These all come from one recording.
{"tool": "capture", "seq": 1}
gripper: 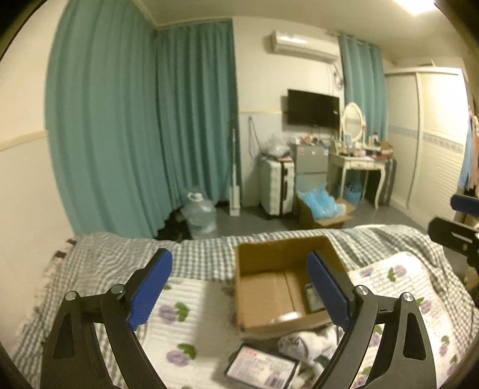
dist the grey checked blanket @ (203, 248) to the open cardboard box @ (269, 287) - 0.24 metres
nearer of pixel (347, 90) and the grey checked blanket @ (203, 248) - the grey checked blanket @ (203, 248)
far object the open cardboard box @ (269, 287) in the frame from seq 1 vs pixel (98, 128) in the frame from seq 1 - pixel (98, 128) in the frame from seq 1
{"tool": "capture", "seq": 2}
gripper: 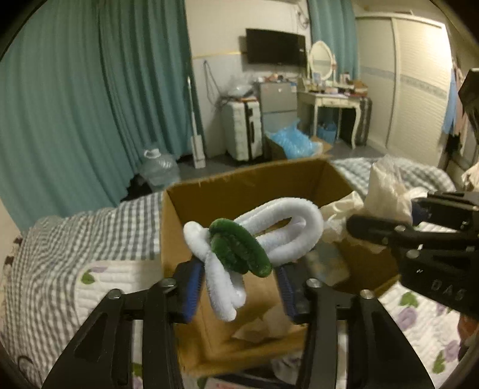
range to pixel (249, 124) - 1.52 metres
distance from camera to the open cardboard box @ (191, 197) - 0.22 metres
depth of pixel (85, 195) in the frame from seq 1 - 0.71 metres
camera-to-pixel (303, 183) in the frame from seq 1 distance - 1.79 metres
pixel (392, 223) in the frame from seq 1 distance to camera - 1.60 metres
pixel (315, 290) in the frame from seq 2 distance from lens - 0.07 metres
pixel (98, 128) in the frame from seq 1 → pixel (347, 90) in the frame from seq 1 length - 2.56 metres
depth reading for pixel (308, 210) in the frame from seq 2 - 0.10 metres
